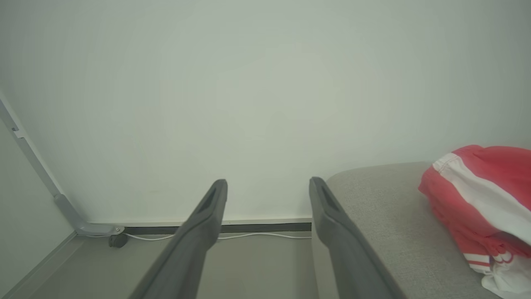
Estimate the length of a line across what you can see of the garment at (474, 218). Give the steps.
True span ≈ 13.9 cm
Opposite edges: (474, 145), (474, 270)
Span in the image = 270 - 145 = 125 px
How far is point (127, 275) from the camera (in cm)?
70.6
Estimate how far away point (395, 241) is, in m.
0.282
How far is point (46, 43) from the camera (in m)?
0.523
